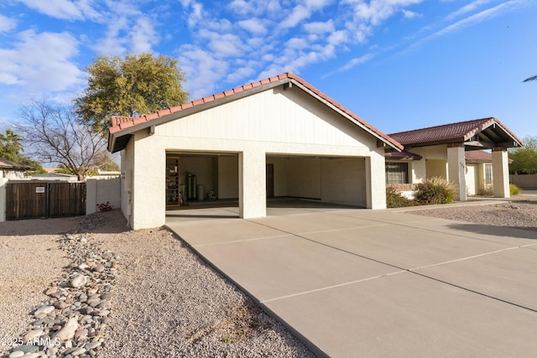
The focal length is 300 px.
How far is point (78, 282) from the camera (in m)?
5.053
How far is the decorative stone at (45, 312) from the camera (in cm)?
398.0
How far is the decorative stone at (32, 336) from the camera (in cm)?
337.7
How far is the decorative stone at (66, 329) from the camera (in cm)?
339.6
